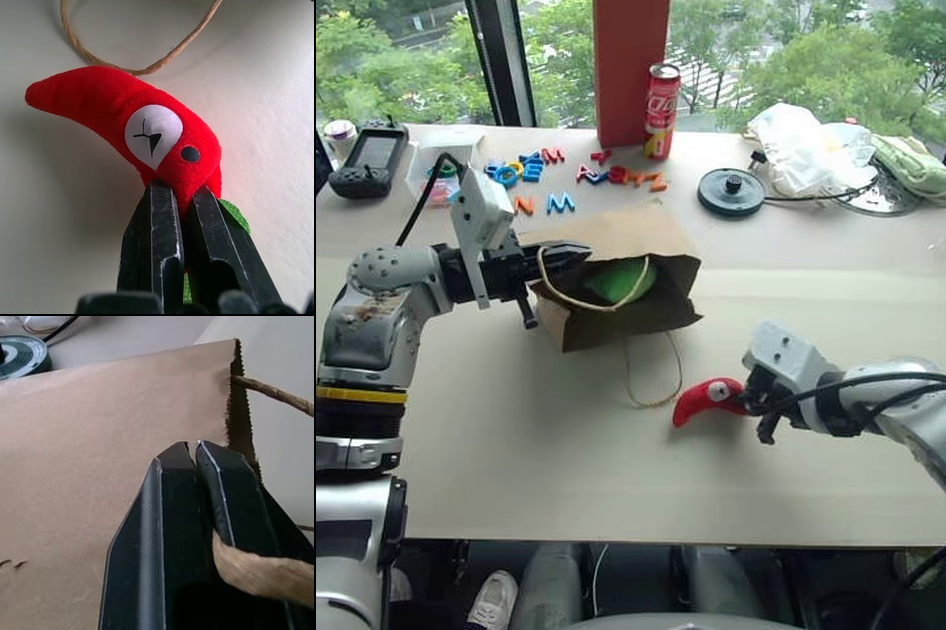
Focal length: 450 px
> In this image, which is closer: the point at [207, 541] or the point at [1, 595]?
the point at [207, 541]
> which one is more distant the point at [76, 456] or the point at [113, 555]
the point at [76, 456]
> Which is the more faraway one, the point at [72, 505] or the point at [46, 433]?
the point at [46, 433]
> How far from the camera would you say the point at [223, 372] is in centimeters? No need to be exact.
15 cm
